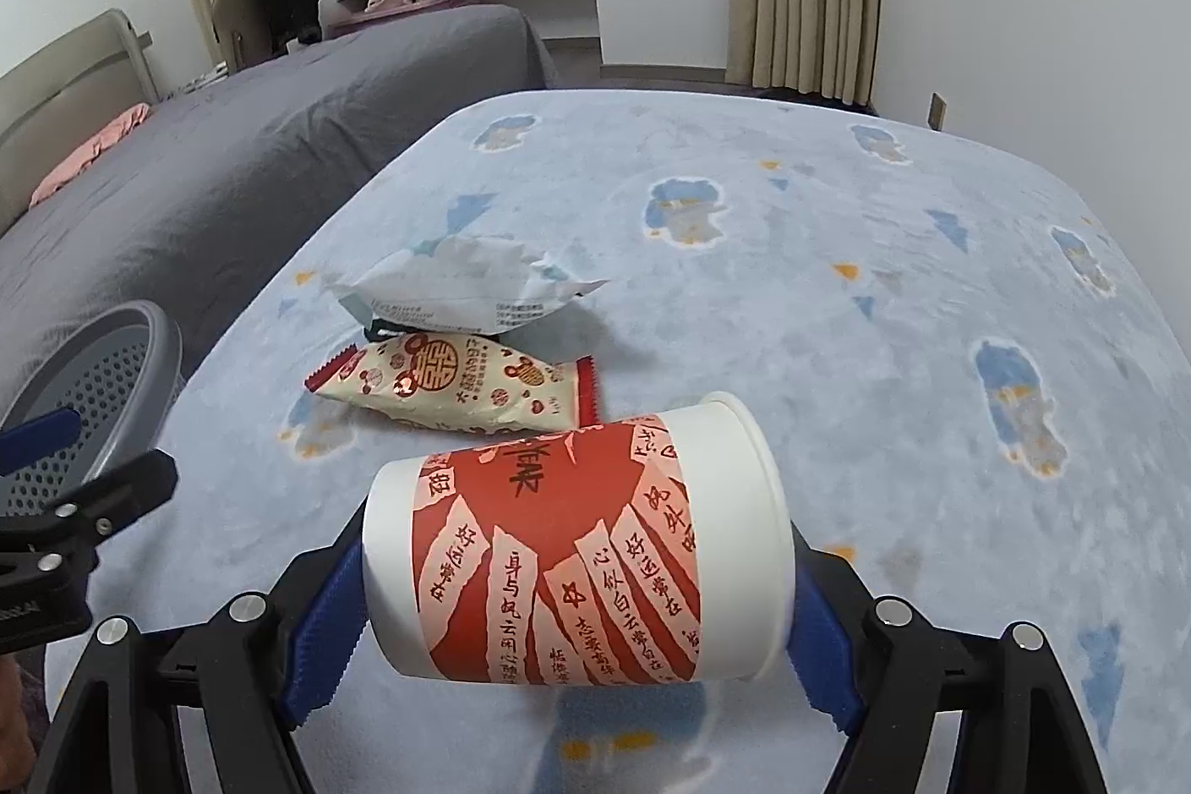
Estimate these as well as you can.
After mirroring the image left-to-right, would the snack wrapper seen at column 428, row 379 sit to the right or left of the red-and-white paper cup?

right

Seen from the camera, does reaching the red-and-white paper cup from its left put the hand between the snack wrapper and the red-and-white paper cup?

yes

Viewed upside down, would the snack wrapper look higher in the photo than the red-and-white paper cup?

no

Should the photographer's focus distance for the snack wrapper be set farther or nearer compared with that for the red-and-white paper cup?

farther

